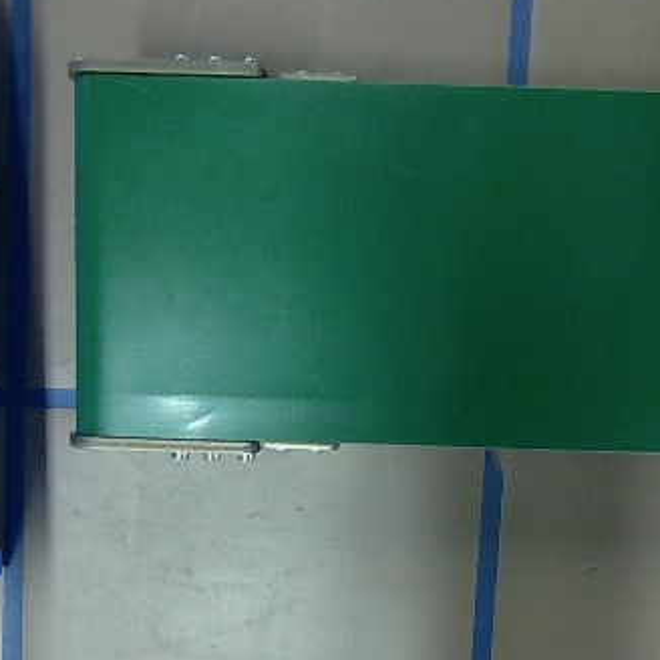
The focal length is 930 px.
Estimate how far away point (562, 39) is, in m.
0.45
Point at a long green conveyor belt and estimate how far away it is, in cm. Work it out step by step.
Location: (322, 264)
Endpoints: (549, 446), (559, 90)
Size in the image = √((559 - 549)² + (446 - 90)²) = 356 px
Physical size ≈ 14.8 cm
Distance = focal length · physical size / size in the image = 930 · 14.8 / 356 = 38.7 cm
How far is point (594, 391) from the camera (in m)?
0.40
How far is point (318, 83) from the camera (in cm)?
38.4
